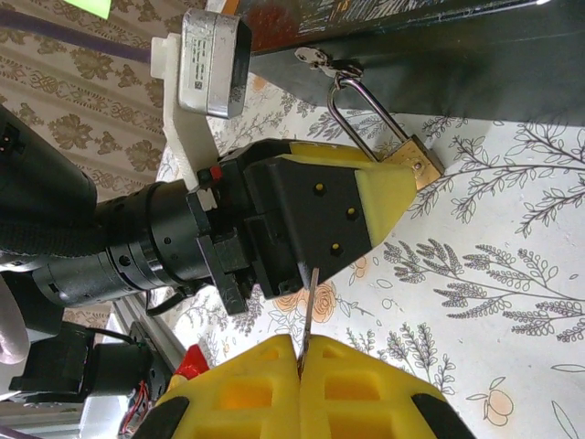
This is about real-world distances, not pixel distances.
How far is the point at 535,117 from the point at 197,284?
0.18 m

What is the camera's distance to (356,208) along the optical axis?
0.493ft

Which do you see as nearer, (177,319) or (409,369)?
(409,369)

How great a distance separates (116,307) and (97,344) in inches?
10.76

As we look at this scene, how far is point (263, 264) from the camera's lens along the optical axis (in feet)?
0.52

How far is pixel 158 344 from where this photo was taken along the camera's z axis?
461 mm

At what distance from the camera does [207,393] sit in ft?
0.21

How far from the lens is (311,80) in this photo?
224mm

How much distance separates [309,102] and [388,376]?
0.866 feet

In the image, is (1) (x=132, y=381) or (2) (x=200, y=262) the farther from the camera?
(1) (x=132, y=381)

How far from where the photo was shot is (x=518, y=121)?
163 mm

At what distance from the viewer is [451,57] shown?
128mm

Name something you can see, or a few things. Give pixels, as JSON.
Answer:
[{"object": "key", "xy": [310, 305]}]

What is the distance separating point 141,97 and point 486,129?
727mm

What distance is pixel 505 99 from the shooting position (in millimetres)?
147

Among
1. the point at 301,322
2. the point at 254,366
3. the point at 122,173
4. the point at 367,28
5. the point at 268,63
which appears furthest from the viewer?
the point at 122,173

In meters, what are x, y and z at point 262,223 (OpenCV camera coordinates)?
(-0.014, 0.002, 0.154)

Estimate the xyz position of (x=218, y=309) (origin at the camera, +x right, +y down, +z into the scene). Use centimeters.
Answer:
(-7.6, 9.0, 35.5)
